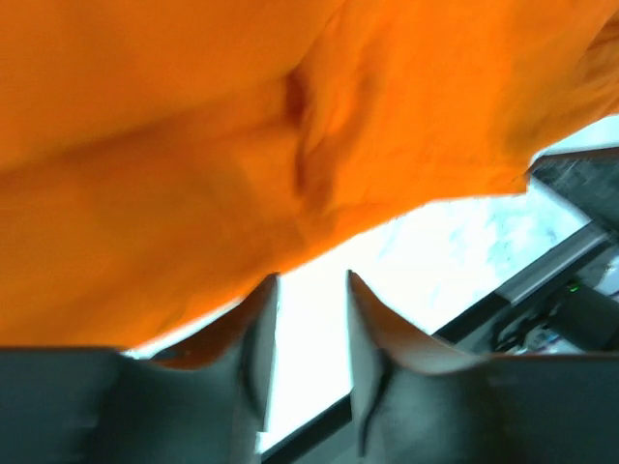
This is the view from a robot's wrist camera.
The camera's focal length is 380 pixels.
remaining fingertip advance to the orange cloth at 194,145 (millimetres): 21
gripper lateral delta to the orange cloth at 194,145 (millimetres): left: 38
